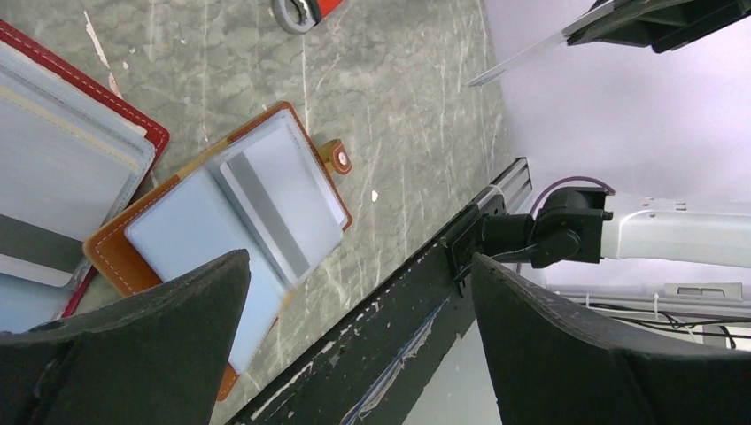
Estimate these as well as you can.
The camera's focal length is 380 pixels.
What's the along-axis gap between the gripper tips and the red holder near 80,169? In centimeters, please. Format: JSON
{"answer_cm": 2.7}
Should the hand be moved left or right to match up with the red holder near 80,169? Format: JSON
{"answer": "left"}
